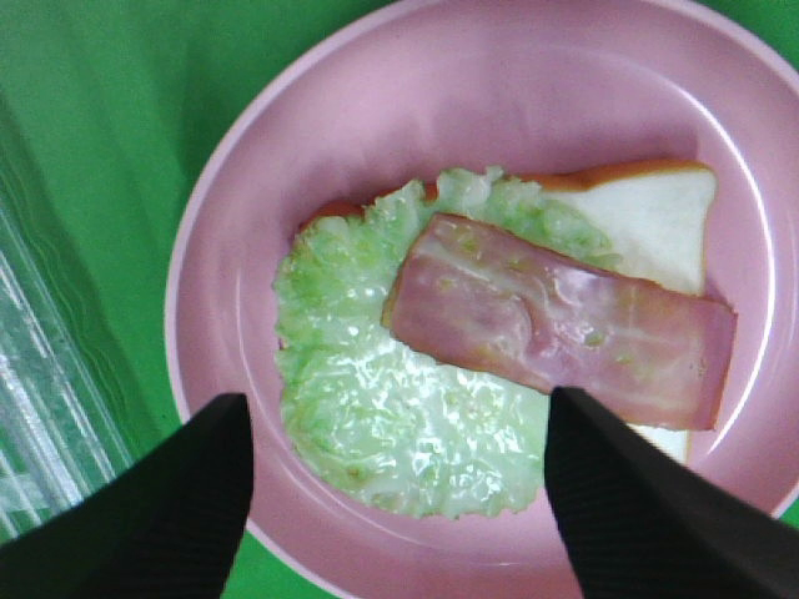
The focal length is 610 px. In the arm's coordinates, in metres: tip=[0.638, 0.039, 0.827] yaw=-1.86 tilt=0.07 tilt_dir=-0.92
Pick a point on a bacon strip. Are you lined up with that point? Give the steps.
Bacon strip: at (481, 300)
Where the gripper would land: (384, 311)
Error right in the image ≈ 0.028 m
Error up in the image ≈ 0.005 m
Image right, in the arm's axes = (cos(yaw), sin(yaw)) = (cos(-1.86), sin(-1.86)) = (-0.285, -0.958)
Image up, in the arm's axes = (-sin(yaw), cos(yaw)) = (0.958, -0.285)
Move = error right × image right + error up × image up = 0.028 × (-0.285, -0.958) + 0.005 × (0.958, -0.285) = (-0.003, -0.028) m
Goal = tip + move = (0.638, 0.039) + (-0.003, -0.028) = (0.635, 0.011) m
Distance to move = √((-0.003)² + (-0.028)²) = 0.028 m
Lined up (within 0.02 m)? 0.028 ≥ 0.02, so no
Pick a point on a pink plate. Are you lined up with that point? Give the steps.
Pink plate: at (428, 86)
Where the gripper would land: (384, 311)
Error right in the image ≈ 0.011 m
Error up in the image ≈ 0.064 m
Image right, in the arm's axes = (cos(yaw), sin(yaw)) = (cos(-1.86), sin(-1.86)) = (-0.285, -0.958)
Image up, in the arm's axes = (-sin(yaw), cos(yaw)) = (0.958, -0.285)
Move = error right × image right + error up × image up = 0.011 × (-0.285, -0.958) + 0.064 × (0.958, -0.285) = (0.058, -0.029) m
Goal = tip + move = (0.638, 0.039) + (0.058, -0.029) = (0.696, 0.010) m
Distance to move = √(0.058² + (-0.029)²) = 0.065 m
Lined up (within 0.02 m)? 0.065 ≥ 0.02, so no
